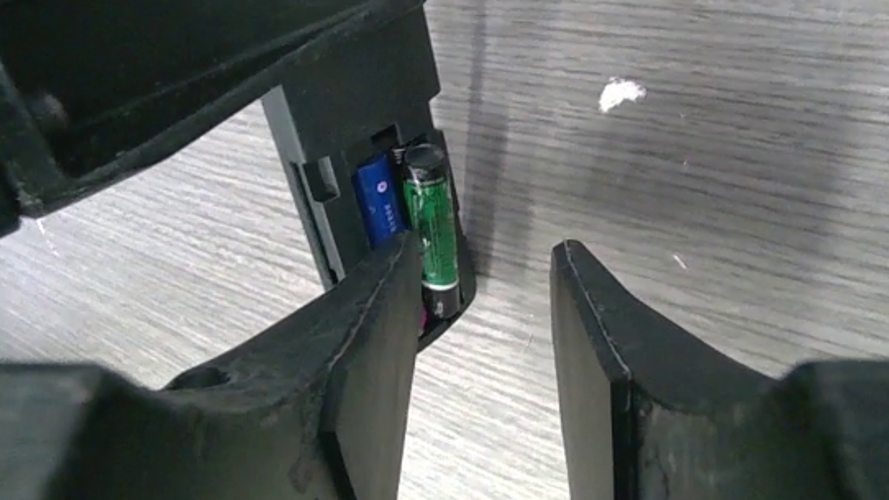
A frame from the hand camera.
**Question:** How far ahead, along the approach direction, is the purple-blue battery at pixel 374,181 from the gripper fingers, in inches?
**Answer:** 0.4 in

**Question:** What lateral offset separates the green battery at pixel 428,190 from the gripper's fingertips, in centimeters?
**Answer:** left: 1.2 cm

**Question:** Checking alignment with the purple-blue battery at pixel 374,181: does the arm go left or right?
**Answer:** left

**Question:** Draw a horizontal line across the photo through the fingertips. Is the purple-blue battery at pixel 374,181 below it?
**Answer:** no

